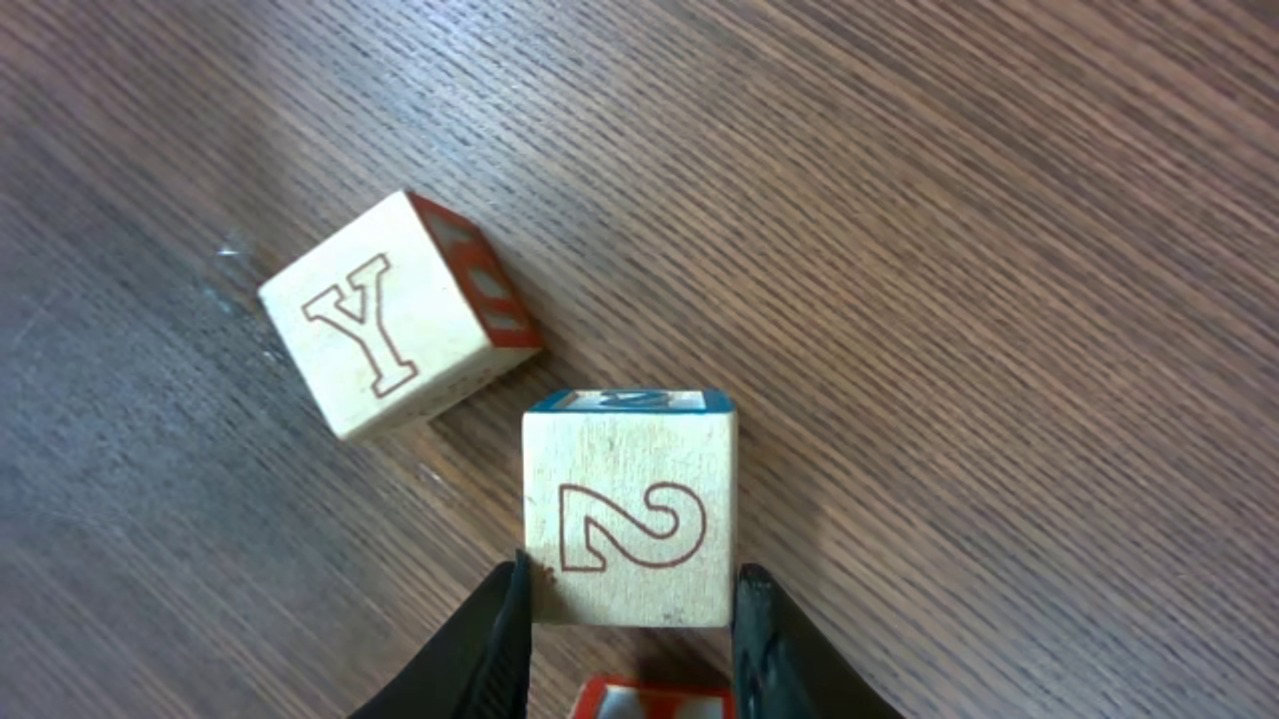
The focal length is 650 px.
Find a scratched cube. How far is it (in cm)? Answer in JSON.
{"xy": [396, 312], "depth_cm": 10.0}
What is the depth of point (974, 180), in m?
0.115
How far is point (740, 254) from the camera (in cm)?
12.2
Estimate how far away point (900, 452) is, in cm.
11.8
